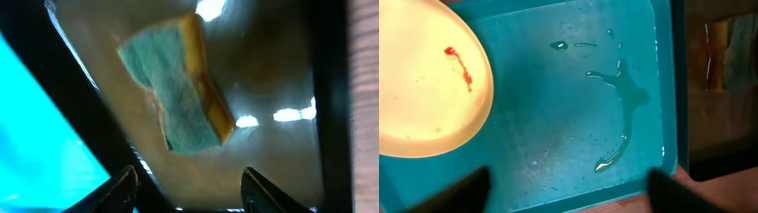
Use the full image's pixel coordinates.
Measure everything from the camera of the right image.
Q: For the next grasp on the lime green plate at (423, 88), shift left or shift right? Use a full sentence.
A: For alignment with the lime green plate at (423, 88), the direction of travel is left.
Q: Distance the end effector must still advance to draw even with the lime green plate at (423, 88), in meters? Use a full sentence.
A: The remaining forward travel before the fingers are even with the lime green plate at (423, 88) is 0.138 meters.
